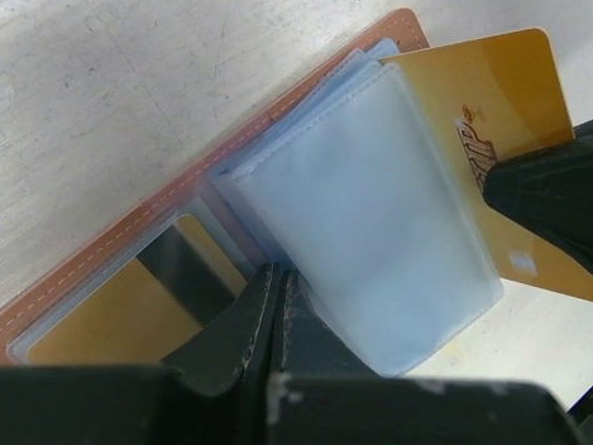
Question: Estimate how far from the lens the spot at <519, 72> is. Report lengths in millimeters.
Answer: 115 mm

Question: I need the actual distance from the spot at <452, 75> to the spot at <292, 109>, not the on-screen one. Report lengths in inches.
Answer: 1.8 in

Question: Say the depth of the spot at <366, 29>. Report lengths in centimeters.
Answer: 15.1 cm

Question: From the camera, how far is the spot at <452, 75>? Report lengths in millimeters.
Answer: 132 mm

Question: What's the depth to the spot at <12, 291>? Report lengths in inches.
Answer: 4.9 in

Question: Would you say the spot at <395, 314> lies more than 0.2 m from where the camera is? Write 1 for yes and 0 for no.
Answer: 0

